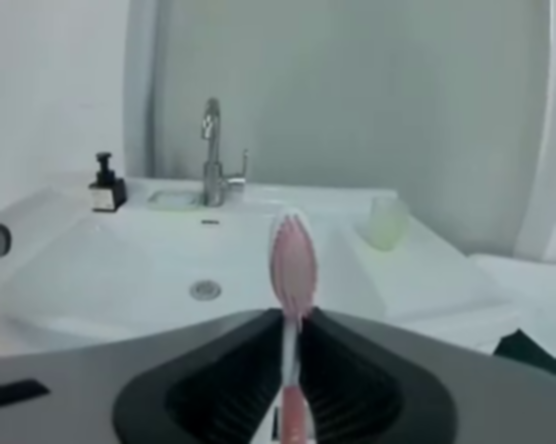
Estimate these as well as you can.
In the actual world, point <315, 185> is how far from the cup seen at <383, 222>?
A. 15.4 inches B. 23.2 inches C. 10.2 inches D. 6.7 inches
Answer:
A
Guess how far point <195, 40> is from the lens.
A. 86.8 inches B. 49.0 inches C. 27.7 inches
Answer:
C
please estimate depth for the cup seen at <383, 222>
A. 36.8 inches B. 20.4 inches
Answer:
B
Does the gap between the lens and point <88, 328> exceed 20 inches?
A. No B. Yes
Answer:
A
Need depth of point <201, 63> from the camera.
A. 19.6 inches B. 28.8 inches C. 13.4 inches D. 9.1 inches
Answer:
B
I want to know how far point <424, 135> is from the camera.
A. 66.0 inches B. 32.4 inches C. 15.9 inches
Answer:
B
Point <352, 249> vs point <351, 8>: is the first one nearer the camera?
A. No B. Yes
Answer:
B
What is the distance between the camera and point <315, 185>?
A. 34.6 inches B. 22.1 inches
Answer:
A
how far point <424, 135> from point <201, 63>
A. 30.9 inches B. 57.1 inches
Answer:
A
